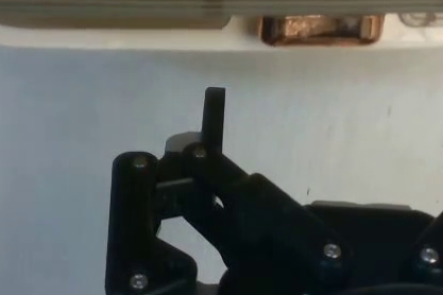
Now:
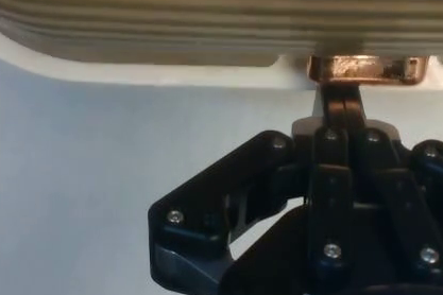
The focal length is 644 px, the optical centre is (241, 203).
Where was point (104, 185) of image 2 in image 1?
[64, 155]
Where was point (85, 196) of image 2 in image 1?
[44, 168]
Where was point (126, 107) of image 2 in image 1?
[84, 71]
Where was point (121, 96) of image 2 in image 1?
[78, 59]
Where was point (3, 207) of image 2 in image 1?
out of view
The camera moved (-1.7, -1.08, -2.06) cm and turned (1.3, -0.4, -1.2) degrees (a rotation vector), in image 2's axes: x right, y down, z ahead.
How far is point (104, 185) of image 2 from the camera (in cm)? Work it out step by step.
In image 1: (64, 155)
Lens distortion: small
With the camera's turn undone = (64, 155) rotated by (-1.3, 0.4, 1.2) degrees = (70, 166)
Shift in x = 70 - 104 = -34 px
Pixels from centre = 70 - 241 = -171 px
Depth = (focal length * move right - pixels from centre * move ahead) / shift = (644 * (-1.7) - (-171) * (-2.06)) / (-34) = (-1094.8 - 352.26) / (-34) = -1447.06 / (-34) = 42.6 cm
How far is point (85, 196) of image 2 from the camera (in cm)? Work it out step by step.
In image 1: (44, 168)
Lens distortion: small
With the camera's turn undone = (44, 168) rotated by (-1.3, 0.4, 1.2) degrees = (50, 179)
Shift in x = 50 - 85 = -35 px
Pixels from centre = 50 - 241 = -191 px
Depth = (focal length * move right - pixels from centre * move ahead) / shift = (644 * (-1.7) - (-191) * (-2.06)) / (-35) = (-1094.8 - 393.46) / (-35) = -1488.26 / (-35) = 42.5 cm
